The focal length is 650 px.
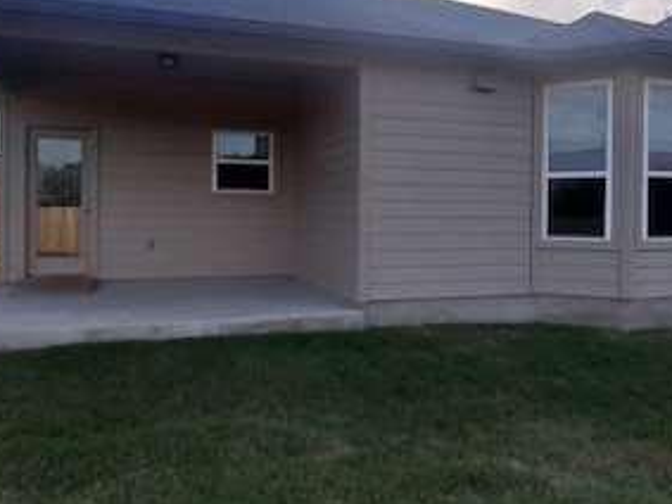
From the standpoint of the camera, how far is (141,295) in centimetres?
774

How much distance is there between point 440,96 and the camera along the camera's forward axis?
701 centimetres

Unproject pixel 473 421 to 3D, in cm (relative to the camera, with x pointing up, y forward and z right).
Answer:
(-115, 447, 94)

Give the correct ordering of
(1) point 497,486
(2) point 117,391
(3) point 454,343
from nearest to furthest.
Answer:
(1) point 497,486, (2) point 117,391, (3) point 454,343

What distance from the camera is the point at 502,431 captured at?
4.31 m

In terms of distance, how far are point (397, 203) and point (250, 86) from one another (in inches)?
135

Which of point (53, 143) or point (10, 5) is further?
point (53, 143)

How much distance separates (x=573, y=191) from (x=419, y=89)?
2144mm

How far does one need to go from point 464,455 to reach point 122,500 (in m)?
1.92

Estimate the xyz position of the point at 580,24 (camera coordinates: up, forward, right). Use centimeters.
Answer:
(303, 848, 325)

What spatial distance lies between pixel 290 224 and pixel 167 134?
2.15 metres

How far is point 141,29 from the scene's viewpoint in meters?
5.80

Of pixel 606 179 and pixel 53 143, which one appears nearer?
pixel 606 179

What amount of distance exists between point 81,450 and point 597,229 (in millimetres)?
5721

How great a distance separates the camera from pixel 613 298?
7.15m

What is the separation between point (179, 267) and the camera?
9130 mm

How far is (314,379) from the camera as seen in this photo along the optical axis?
207 inches

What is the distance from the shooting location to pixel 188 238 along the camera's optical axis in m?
9.17

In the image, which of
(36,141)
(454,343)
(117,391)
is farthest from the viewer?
(36,141)

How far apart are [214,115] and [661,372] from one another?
6.44 metres

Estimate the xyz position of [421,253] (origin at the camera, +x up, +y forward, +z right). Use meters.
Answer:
(0.00, 7.09, 0.94)

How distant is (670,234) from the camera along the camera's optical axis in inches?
284

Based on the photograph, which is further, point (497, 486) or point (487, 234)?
point (487, 234)
